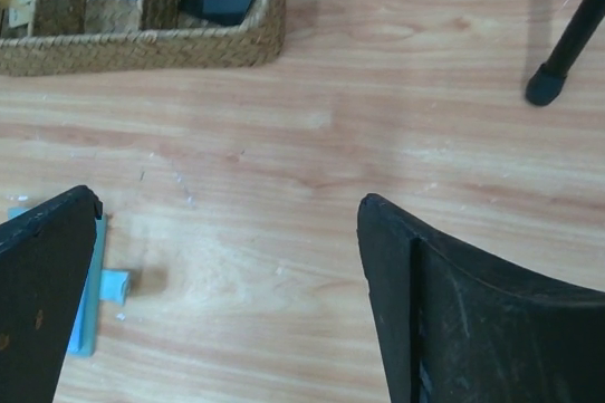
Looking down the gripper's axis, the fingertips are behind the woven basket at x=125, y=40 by 172 millimetres.
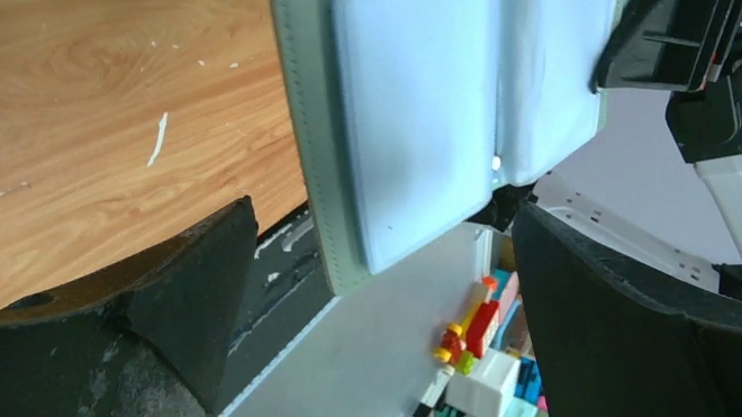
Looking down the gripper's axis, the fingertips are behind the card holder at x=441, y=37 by 33 millimetres.
